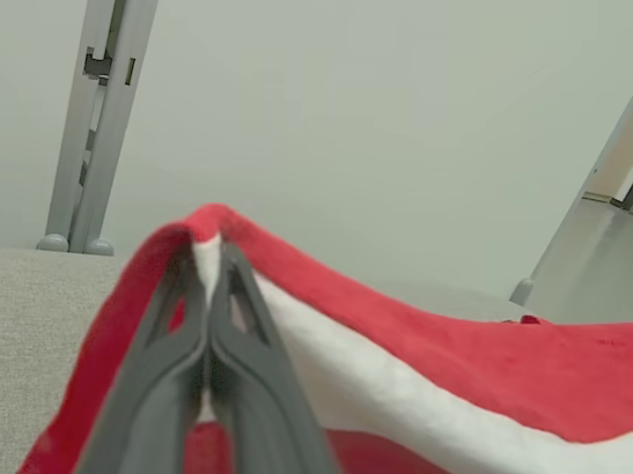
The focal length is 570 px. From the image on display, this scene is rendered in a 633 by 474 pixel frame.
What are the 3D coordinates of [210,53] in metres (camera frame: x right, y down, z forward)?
(-0.138, -0.244, 0.730)

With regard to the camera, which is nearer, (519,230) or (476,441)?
(476,441)

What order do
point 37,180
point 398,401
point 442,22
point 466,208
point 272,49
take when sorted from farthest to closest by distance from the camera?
1. point 466,208
2. point 442,22
3. point 272,49
4. point 37,180
5. point 398,401

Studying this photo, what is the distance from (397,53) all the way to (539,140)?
1.269 ft

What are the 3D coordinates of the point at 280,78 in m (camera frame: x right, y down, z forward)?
(-0.050, -0.225, 0.799)

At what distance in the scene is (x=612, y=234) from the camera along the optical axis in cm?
344.2

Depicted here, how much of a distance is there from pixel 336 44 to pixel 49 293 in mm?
582

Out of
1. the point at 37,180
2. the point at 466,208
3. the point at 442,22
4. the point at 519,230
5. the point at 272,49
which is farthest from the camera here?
the point at 519,230

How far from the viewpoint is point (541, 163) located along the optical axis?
116.2cm

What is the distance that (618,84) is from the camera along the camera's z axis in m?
1.16

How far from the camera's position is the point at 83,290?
40.5 centimetres

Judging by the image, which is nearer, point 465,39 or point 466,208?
point 465,39

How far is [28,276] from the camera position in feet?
1.31

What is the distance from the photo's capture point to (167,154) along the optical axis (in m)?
0.77

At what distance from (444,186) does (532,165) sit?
200mm

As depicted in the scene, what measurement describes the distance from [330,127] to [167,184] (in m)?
0.27

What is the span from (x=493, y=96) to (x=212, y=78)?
0.51 meters

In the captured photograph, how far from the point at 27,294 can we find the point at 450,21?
2.496 feet

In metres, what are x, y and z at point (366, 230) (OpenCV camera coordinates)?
(0.083, -0.012, 1.023)

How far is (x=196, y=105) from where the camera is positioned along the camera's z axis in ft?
2.47

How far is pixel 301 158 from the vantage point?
882mm

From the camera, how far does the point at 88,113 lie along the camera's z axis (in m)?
0.68

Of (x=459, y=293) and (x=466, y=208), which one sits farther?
(x=466, y=208)
